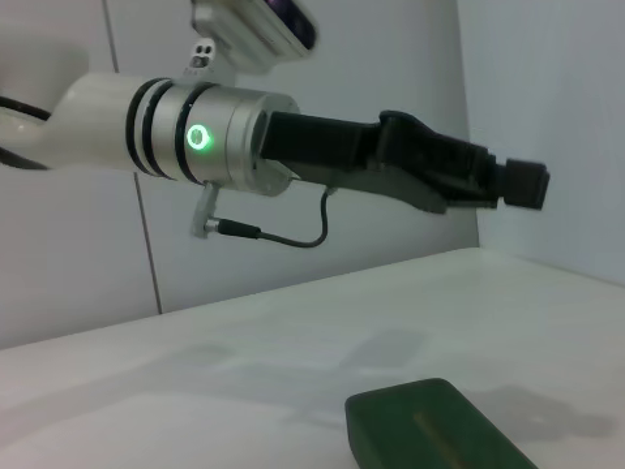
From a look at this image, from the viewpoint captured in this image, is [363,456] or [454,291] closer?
[363,456]

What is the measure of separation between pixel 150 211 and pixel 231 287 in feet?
0.392

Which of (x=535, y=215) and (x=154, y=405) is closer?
(x=154, y=405)

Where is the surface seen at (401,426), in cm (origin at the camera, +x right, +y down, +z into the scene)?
(4.8, 10.3, 42.3)

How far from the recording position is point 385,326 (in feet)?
2.243

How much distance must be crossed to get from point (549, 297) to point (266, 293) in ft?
0.975

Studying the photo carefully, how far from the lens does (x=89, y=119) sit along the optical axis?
424 millimetres

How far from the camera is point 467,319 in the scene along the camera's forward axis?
26.44 inches

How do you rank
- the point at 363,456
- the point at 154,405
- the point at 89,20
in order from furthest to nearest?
the point at 89,20 > the point at 154,405 > the point at 363,456

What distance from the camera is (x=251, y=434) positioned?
509mm

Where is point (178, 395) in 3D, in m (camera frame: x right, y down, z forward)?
(-0.099, 0.119, 0.590)

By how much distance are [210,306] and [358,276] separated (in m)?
0.164

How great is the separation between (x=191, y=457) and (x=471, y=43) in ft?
1.740

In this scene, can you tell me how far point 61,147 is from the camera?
436 millimetres

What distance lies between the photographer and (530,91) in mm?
745

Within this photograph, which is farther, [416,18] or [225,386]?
[416,18]

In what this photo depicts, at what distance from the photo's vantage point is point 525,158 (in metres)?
0.779

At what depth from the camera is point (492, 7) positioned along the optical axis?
770 mm

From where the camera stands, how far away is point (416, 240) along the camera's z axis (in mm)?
923

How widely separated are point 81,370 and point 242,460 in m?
0.247

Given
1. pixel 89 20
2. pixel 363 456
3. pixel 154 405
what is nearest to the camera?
pixel 363 456

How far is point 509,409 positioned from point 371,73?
1.507 feet

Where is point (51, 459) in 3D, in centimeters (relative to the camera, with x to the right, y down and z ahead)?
(-16.4, 14.2, 50.9)
